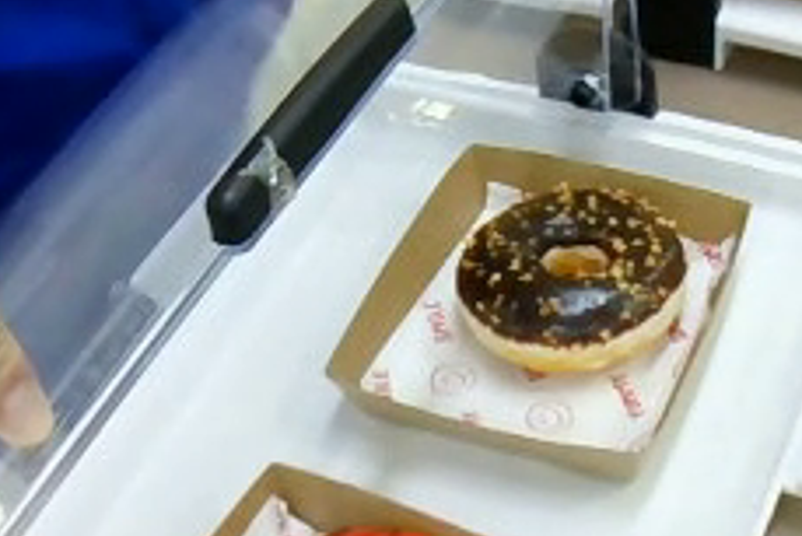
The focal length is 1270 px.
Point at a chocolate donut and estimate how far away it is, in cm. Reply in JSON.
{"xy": [565, 278], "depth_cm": 50.5}
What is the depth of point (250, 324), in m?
0.547
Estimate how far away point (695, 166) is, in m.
0.559
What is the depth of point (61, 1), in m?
0.542
